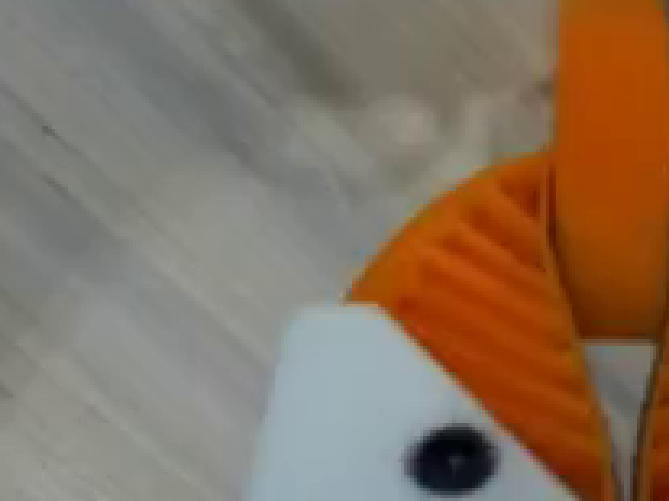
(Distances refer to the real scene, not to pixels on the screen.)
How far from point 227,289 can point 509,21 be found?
3.72 inches

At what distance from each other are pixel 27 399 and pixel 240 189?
7.8 centimetres

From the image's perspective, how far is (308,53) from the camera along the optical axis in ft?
0.89

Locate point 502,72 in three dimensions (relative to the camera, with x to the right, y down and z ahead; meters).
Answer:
(0.037, -0.040, 0.264)

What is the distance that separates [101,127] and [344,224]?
59mm

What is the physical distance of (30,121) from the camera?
11.42 inches

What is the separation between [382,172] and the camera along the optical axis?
27.9cm

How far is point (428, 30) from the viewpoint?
26.4 cm

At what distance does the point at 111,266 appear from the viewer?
300 millimetres

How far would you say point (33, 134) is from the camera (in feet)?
0.96

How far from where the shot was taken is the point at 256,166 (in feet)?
0.93

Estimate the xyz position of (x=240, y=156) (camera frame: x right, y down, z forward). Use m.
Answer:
(-0.021, -0.022, 0.284)

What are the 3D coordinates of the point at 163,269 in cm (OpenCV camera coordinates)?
(-3.9, 0.4, 29.8)

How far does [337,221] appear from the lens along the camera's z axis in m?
0.28

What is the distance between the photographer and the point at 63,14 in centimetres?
27.9
